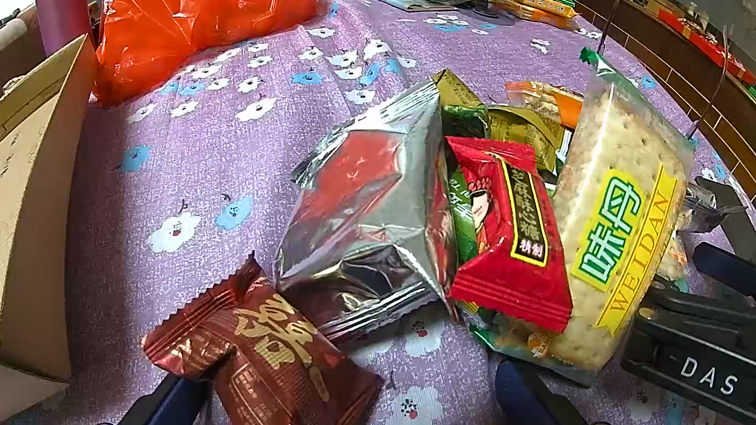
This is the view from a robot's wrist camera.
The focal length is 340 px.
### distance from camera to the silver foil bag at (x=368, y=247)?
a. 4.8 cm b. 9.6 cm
b

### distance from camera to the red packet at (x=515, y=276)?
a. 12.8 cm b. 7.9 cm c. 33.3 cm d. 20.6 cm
b

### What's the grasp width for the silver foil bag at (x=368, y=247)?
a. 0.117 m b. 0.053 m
b

